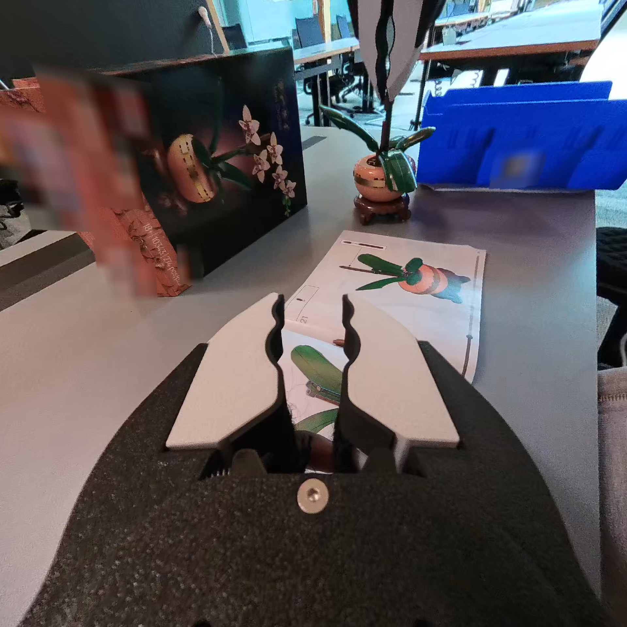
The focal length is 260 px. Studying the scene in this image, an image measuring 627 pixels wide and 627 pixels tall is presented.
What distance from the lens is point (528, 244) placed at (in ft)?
1.032

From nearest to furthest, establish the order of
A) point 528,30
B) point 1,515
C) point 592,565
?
point 592,565, point 1,515, point 528,30

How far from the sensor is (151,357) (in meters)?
0.251

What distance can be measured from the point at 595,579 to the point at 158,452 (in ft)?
0.689

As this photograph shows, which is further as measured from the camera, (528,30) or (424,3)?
(528,30)

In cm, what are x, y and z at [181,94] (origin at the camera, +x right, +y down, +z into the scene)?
(-11.8, -19.6, 23.6)

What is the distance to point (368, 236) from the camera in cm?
36.0

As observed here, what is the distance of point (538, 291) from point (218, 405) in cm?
31.7

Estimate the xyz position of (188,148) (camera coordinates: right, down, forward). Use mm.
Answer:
(-122, -162, 258)

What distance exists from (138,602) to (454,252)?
358mm

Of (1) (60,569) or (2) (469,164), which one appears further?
(2) (469,164)

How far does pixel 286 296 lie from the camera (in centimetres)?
29.5

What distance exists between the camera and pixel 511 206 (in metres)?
0.378

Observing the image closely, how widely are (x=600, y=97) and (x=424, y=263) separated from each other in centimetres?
47.5

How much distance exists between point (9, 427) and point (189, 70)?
33.8 centimetres

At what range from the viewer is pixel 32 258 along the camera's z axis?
405 mm

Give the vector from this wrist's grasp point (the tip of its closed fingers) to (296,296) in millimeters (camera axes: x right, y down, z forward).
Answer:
(-19, -10, 141)

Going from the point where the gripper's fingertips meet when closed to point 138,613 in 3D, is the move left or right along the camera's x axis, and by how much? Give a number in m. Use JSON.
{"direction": "left", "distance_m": 0.025}

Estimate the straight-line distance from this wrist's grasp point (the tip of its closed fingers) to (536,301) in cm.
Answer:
24.1

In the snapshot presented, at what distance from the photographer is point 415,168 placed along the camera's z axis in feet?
1.296

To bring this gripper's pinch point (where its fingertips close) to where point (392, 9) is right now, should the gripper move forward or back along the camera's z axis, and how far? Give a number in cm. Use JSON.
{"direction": "forward", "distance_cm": 8.5}

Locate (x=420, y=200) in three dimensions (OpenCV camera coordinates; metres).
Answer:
(0.170, -0.179, 0.418)

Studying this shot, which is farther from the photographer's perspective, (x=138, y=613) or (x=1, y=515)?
(x=1, y=515)

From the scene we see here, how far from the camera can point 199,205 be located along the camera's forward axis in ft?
0.951

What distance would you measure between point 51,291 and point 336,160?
55.6cm

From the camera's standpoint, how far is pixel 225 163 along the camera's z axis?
294mm

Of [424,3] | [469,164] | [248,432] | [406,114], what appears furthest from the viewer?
[406,114]
